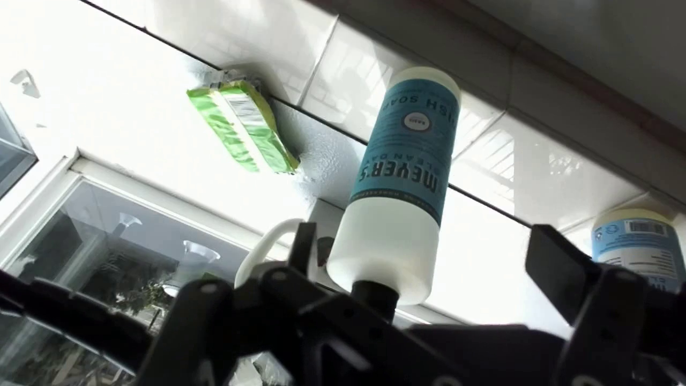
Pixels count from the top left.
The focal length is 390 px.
For an observer way out past the bottle @ (384, 248) and the green packet @ (232, 106), facing the camera, which would be the foreground object, the bottle @ (384, 248) or the green packet @ (232, 106)?
Answer:
the green packet
Which side of the bottle @ (384, 248), left or right in the image, would need padding to protect it from a sideways knock against the green packet @ (232, 106)?
Answer:
left
Numbering the items starting from the image's left edge, which gets number 1, the green packet @ (232, 106) or the bottle @ (384, 248)?
Answer:
the green packet
Would the bottle @ (384, 248) need a longer hook than the green packet @ (232, 106) to pull it in to the camera?
Answer:
no
